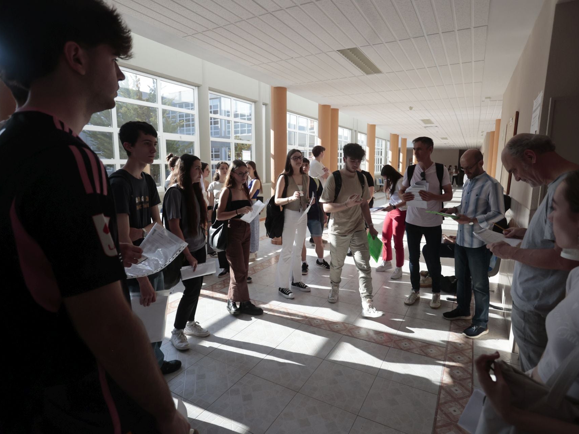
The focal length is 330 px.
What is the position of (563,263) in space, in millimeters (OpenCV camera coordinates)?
(1242, 212, 1454)

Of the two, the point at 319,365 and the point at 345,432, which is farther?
the point at 319,365

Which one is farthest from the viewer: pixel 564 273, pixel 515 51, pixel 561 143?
pixel 515 51

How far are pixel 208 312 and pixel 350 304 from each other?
5.25 ft

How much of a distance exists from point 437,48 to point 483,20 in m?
1.01

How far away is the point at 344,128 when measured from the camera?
1881 cm

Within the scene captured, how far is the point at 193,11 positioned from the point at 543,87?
3.76 m

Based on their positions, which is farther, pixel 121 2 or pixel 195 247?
pixel 121 2

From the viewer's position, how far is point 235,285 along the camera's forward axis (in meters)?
3.56

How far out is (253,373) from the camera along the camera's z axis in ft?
8.50

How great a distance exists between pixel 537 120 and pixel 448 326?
209 centimetres

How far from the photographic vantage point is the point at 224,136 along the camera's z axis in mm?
10784

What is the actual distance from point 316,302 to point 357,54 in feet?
13.5

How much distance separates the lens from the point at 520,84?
4670mm

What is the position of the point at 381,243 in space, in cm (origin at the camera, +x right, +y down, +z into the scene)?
(110, 32, 394)

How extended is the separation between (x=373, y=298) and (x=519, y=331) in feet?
7.64

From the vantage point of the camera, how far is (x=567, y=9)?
2543 mm

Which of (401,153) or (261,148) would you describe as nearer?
(261,148)

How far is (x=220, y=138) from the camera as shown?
10639mm

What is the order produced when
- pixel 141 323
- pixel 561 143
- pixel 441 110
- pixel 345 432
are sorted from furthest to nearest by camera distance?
1. pixel 441 110
2. pixel 561 143
3. pixel 345 432
4. pixel 141 323

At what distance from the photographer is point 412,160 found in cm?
3234

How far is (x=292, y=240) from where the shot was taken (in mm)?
4064

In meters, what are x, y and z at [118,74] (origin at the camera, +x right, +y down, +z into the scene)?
(-0.45, -0.38, 0.89)
